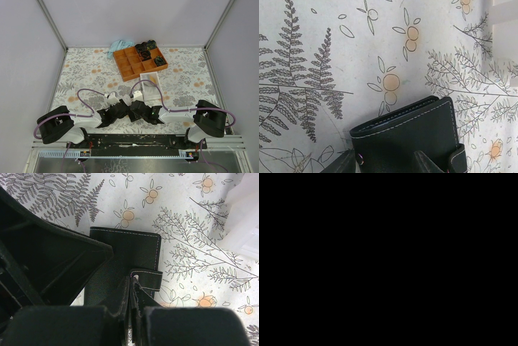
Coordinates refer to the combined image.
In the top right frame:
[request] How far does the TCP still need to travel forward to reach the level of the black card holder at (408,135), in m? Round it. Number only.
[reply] 0.01
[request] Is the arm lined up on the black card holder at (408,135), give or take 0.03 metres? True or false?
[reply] true
